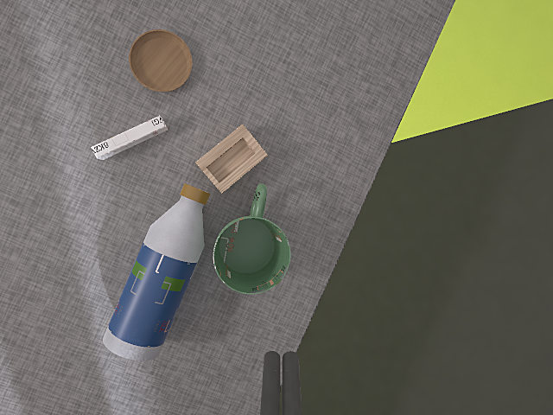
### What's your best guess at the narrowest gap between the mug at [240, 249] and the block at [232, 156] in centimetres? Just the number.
1.9

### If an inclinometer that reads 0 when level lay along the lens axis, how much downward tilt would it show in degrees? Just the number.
80

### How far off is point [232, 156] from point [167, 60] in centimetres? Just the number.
13.0

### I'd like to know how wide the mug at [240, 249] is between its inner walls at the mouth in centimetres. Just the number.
7.7

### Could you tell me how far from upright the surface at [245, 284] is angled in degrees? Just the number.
5

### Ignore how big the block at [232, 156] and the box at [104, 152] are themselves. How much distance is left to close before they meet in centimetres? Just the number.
5.0

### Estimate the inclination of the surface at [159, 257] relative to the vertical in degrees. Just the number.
76

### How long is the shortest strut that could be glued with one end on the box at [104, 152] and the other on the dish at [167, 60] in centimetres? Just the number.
2.8

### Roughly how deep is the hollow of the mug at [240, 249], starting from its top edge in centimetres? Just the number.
6.6

